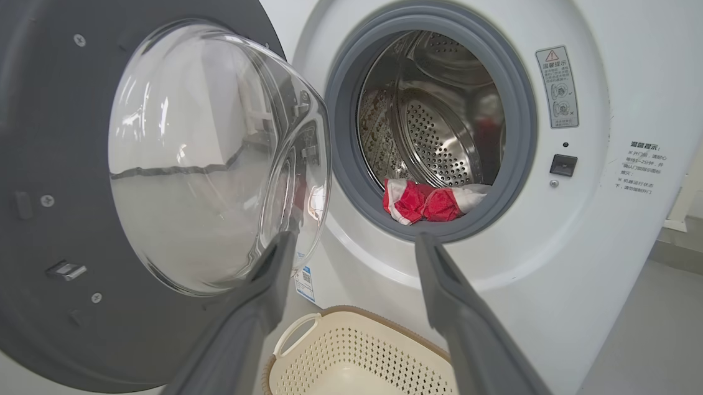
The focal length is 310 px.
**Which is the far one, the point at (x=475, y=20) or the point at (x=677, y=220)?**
The point at (x=677, y=220).

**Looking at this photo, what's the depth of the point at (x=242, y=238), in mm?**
Roughly 305 mm.

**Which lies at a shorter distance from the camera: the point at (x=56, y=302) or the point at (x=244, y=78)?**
The point at (x=56, y=302).

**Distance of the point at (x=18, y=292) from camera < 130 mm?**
Nope.

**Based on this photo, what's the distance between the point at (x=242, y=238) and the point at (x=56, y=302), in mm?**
Roughly 148 mm.

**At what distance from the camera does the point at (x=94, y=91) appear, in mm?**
Roughly 203 mm.

